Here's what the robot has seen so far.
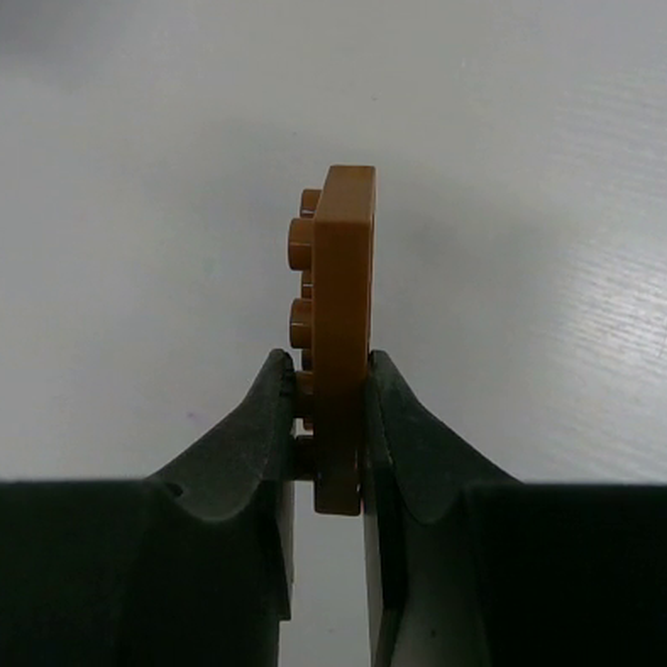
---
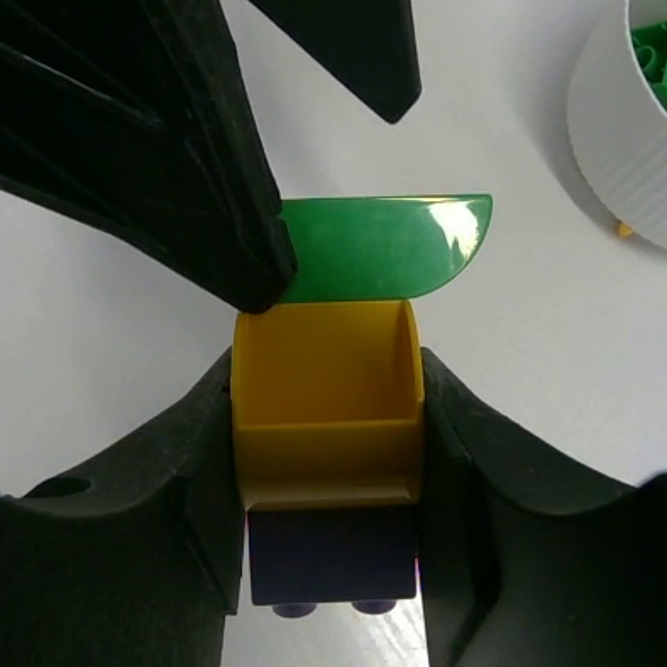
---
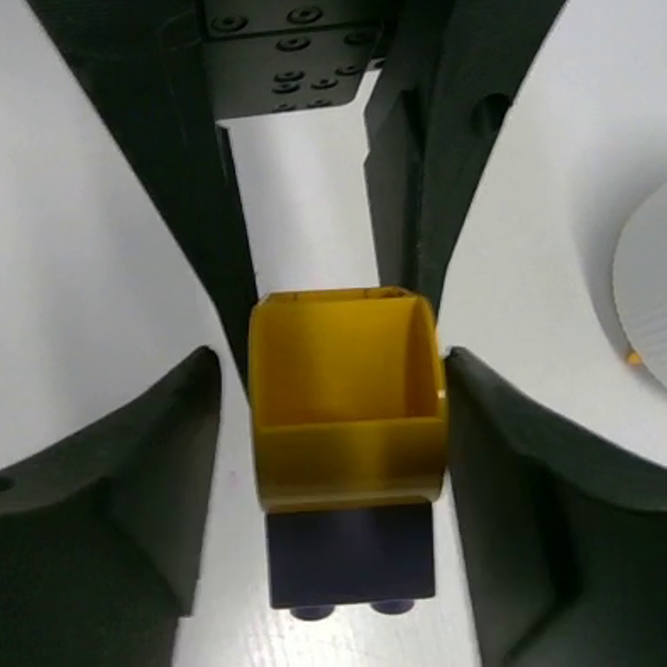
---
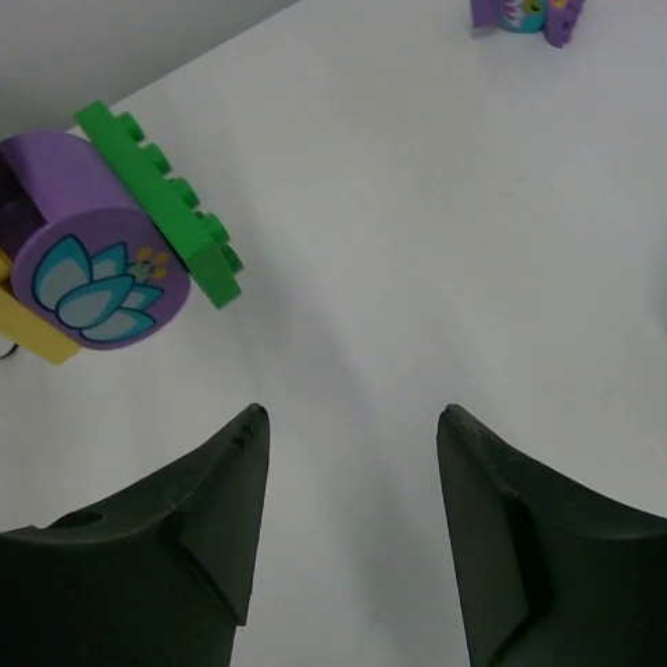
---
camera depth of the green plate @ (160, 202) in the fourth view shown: 14.4 cm
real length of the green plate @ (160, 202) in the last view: 7.1 cm
